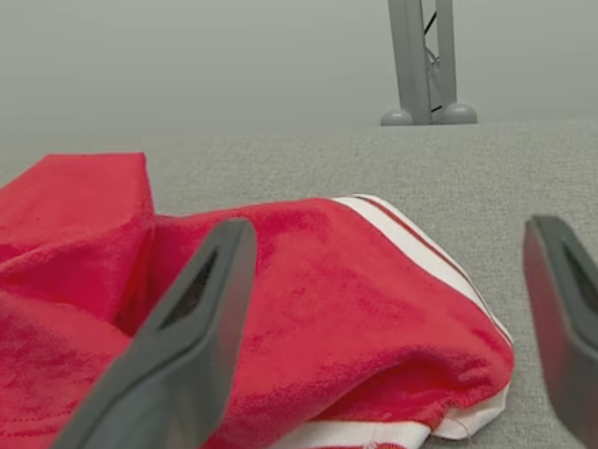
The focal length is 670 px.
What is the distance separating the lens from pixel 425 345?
0.229 m

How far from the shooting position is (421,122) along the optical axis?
2.536ft

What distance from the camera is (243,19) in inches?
29.29

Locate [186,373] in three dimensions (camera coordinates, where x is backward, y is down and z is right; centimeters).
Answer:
(-8.2, 1.7, -1.3)

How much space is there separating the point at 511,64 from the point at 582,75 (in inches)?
3.07

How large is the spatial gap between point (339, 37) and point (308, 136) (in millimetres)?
297

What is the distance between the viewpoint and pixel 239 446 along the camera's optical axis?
9.13 inches

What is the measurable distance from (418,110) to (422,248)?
20.90 inches

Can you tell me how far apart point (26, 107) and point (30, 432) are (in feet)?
2.425

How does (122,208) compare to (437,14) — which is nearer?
(122,208)

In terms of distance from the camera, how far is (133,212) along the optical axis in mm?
256

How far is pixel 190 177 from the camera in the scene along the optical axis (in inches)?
17.47

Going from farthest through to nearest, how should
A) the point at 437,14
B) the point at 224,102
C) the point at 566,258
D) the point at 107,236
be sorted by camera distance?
the point at 224,102
the point at 437,14
the point at 107,236
the point at 566,258

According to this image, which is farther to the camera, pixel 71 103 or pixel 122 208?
pixel 71 103

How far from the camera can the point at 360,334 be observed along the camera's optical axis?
0.763 ft

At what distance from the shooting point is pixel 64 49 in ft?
2.680

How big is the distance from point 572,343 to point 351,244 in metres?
0.177

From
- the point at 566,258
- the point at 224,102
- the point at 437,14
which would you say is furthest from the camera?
the point at 224,102

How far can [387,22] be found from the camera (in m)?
0.710

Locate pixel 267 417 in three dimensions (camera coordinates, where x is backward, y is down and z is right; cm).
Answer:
(-22.5, 6.2, -1.0)

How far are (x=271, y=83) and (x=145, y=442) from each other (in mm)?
732

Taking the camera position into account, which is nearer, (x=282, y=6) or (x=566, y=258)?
(x=566, y=258)

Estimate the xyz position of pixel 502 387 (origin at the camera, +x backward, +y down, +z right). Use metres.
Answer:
(-0.234, 0.058, 0.071)
